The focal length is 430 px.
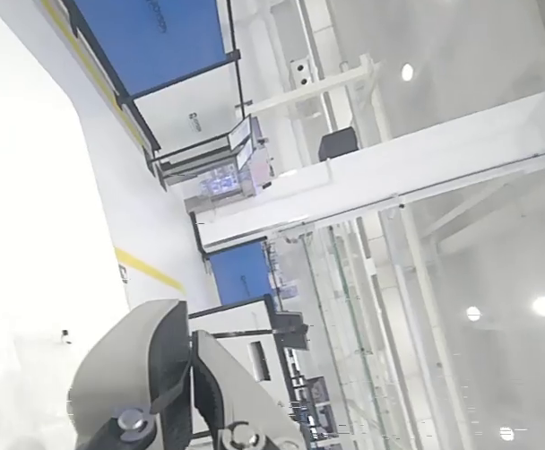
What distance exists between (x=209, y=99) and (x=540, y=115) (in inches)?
87.05

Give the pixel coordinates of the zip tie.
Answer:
[168, 396]

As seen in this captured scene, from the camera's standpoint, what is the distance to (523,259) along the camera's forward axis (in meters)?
3.857

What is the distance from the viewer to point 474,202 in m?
4.323

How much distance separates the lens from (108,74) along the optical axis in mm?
2812

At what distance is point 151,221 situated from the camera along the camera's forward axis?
10.225 ft

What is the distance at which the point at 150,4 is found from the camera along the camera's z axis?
2.499 metres

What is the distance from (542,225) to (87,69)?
11.497 ft

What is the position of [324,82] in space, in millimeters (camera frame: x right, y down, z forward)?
(459, -1340, 4708)

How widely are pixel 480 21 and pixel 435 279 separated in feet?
7.577

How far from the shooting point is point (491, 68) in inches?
149.29

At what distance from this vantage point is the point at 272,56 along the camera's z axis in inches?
184.81

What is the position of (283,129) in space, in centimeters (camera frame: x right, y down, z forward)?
(8.0, -102.9, 515.4)

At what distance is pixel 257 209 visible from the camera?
447.0 centimetres

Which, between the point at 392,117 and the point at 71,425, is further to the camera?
the point at 392,117

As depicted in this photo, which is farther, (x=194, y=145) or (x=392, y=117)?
(x=392, y=117)

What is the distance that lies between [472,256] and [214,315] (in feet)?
12.480

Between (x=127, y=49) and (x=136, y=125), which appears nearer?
(x=127, y=49)
